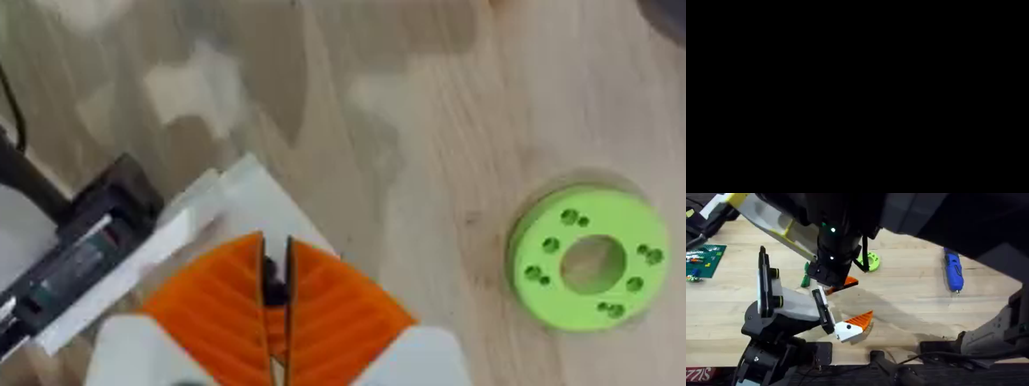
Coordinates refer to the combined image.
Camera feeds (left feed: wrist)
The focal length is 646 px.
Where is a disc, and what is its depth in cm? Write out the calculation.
Position in the image: (589, 256)
Endpoints: (508, 258), (667, 258)
Span in the image = 667 − 508 = 159 px
True span ≈ 9.2 cm
Depth = focal length × true span ÷ span in the image = 646 × 9.2 ÷ 159 = 37.4 cm
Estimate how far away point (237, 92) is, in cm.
36.1
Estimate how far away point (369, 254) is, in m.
0.391
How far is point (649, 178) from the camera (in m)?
0.376
